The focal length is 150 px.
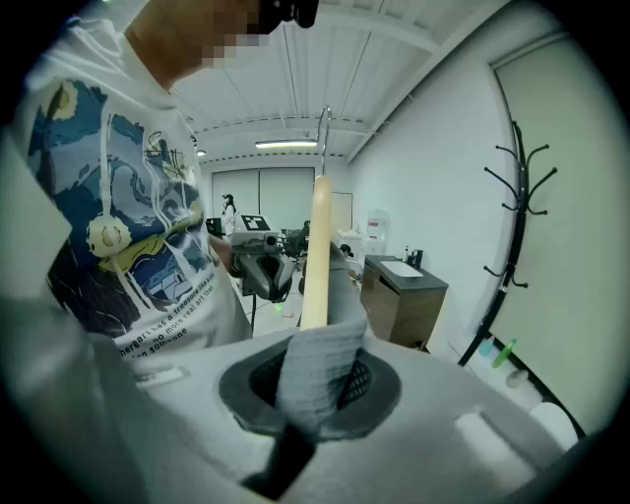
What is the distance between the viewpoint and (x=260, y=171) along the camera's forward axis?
4.391 m

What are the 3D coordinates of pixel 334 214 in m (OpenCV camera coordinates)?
(0.513, -1.067, 4.202)

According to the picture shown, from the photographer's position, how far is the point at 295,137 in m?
2.919

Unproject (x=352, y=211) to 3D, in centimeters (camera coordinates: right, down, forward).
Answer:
(103.9, -113.6, 408.8)

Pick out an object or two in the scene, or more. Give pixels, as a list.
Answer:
- metal hook [325, 141]
- rack [516, 226]

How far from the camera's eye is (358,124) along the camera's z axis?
7.078 ft

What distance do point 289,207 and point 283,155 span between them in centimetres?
170.1

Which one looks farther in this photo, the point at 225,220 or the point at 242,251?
the point at 225,220

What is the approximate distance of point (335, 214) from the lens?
4.201 m

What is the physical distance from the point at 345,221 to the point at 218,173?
15.460ft

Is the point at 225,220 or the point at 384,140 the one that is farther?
the point at 225,220

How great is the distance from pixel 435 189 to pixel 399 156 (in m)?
0.896

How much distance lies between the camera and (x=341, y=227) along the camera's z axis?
4.250 m

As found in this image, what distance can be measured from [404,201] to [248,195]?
4635mm

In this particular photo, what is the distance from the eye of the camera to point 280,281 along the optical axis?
0.210 metres

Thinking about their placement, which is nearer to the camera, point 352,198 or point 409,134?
point 409,134

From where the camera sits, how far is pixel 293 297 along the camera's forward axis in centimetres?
210.3

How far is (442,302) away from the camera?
0.971 m
